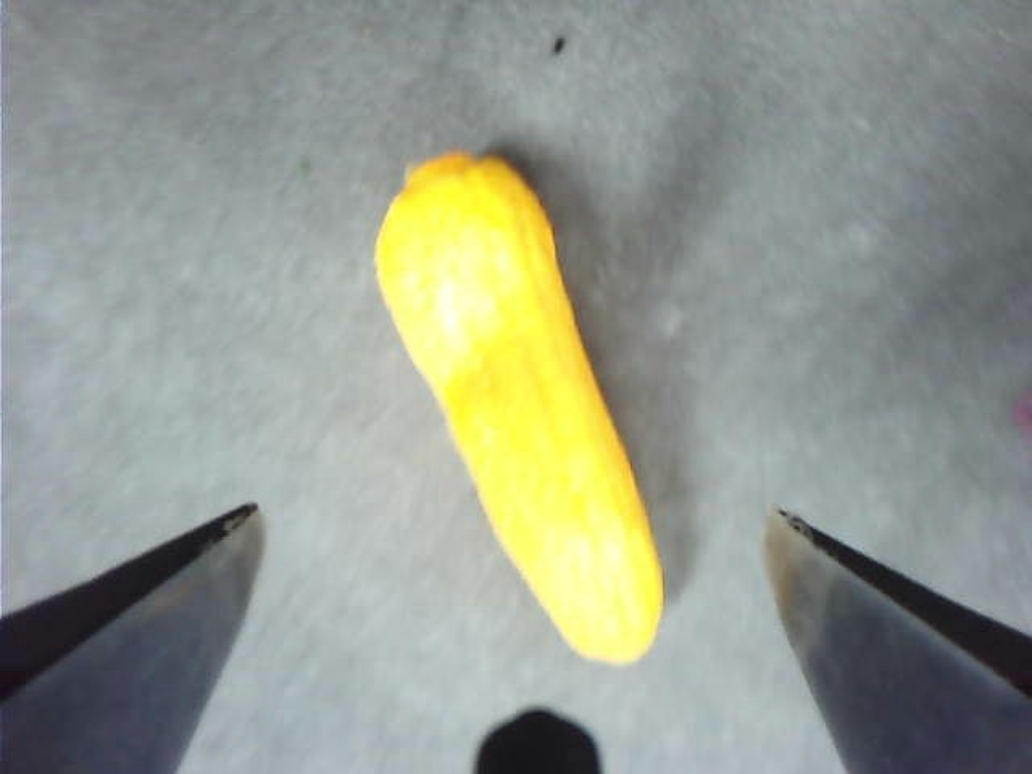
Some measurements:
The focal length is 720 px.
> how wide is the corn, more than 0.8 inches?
yes
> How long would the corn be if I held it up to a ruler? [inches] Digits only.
5.2
